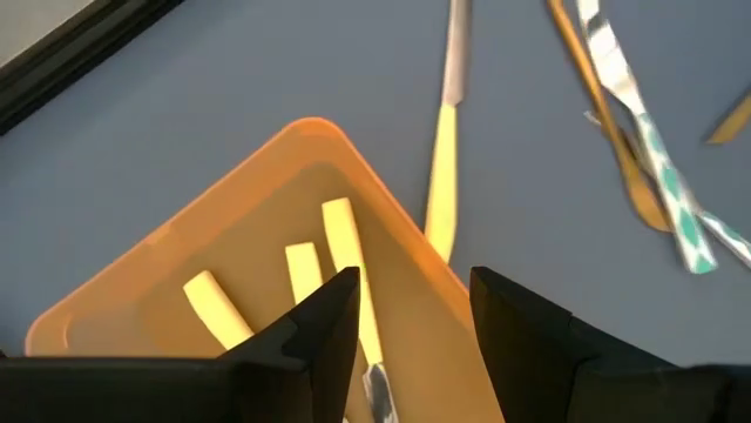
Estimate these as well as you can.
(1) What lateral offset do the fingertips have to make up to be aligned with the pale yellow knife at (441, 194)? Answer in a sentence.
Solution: The lateral move that lines the hand up with the pale yellow knife at (441, 194) is 3.1 cm right.
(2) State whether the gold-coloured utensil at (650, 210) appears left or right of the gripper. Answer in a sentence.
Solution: To center on the gold-coloured utensil at (650, 210), the arm must translate right.
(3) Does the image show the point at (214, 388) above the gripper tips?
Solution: No.
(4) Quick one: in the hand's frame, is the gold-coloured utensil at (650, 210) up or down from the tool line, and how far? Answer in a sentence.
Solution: The gripper's vertical error to the gold-coloured utensil at (650, 210), expressed in its own frame, is 3.4 cm down.
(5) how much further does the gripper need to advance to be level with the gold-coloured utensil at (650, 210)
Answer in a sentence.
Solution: Moving straight along its axis, the tool tip reaches the level of the gold-coloured utensil at (650, 210) after 15.9 cm.
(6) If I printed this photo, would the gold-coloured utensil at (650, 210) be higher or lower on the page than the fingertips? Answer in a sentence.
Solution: In the photo, the gold-coloured utensil at (650, 210) appears higher than the fingertips.
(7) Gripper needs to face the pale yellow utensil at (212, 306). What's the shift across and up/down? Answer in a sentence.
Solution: Aiming the tool tip at the pale yellow utensil at (212, 306) without moving forward requires 11.3 cm left and 7.7 cm down.
